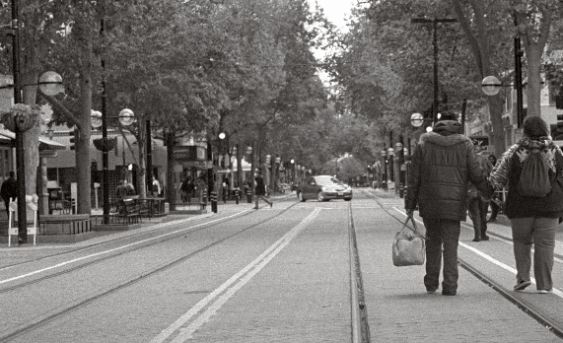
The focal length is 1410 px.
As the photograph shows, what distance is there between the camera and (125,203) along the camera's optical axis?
42107 mm

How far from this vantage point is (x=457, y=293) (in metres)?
15.3

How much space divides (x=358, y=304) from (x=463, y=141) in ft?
6.72

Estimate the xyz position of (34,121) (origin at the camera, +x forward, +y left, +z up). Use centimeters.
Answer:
(3233, 564, 114)

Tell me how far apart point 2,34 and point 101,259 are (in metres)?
12.5

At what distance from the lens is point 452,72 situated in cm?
5857

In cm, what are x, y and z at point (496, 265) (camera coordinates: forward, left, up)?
(1967, -301, -132)

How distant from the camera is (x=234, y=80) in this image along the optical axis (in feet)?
192

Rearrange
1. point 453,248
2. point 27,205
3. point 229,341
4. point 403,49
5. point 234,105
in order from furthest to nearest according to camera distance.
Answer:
point 234,105 > point 403,49 > point 27,205 > point 453,248 > point 229,341

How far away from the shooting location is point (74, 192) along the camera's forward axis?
68.1 meters

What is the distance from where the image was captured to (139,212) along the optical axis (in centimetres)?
4559

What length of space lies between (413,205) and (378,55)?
59513 millimetres

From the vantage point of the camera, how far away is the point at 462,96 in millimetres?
58984

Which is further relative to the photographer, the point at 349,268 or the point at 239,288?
the point at 349,268

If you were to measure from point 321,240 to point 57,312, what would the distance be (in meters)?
14.9

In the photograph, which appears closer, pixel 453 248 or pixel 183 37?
pixel 453 248

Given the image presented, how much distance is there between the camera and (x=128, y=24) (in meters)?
39.5

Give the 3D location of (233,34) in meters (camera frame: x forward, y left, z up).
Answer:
(65.34, 2.24, 6.33)

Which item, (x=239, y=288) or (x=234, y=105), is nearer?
(x=239, y=288)

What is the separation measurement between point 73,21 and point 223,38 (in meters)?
18.2

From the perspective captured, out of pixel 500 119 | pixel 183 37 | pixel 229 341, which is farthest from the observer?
pixel 183 37

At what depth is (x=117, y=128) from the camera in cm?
6634

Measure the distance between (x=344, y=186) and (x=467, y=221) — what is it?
38871 mm
